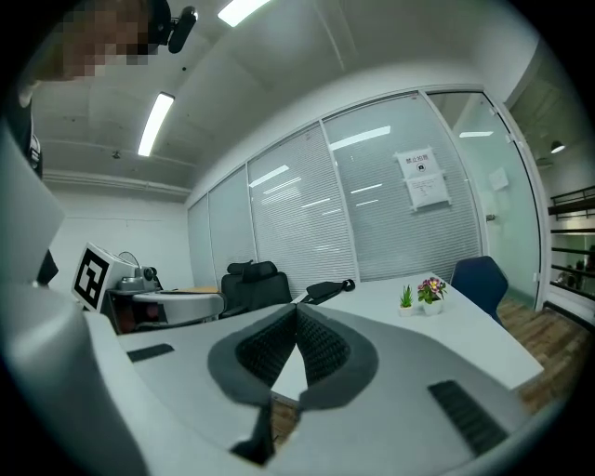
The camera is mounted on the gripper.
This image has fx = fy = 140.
What's the z-distance of the spot at pixel (327, 279) from the camera (m)? Roughly is fine. Answer in a sentence.
The spot at pixel (327, 279) sits about 1.2 m away.
Let me know the depth of the spot at pixel (294, 186). Report lengths in m. Roughly is fine. Tell me briefly.
1.4 m or so.
The spot at pixel (257, 293): how much farther than the spot at pixel (360, 223) (m)? Roughly is fine. Answer in a sentence.
That's about 0.2 m.
